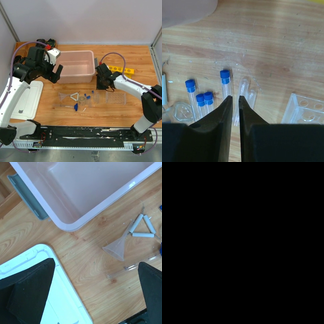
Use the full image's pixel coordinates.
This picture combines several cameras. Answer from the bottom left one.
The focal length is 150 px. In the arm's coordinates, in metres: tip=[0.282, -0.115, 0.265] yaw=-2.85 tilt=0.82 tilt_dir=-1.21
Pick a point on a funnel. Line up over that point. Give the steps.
Funnel: pixel (117, 248)
Where the gripper would land: (103, 246)
Gap right in the picture ≈ 0.037 m
Gap up in the picture ≈ -0.002 m
Picture right, in the arm's axes = (cos(yaw), sin(yaw)) = (cos(-2.85), sin(-2.85)) = (-0.958, -0.287)
Picture up, in the arm's axes = (-sin(yaw), cos(yaw)) = (0.287, -0.958)
Move = gap right · picture right + gap up · picture up = 0.037 · (-0.958, -0.287) + (-0.002) · (0.287, -0.958) = (-0.036, -0.009) m
Target = tip + move = (0.282, -0.115) + (-0.036, -0.009) = (0.246, -0.124) m
Distance to move = √((-0.036)² + (-0.009)²) = 0.037 m
Lined up before the move (within 0.02 m)? 0.037 ≥ 0.02, so no
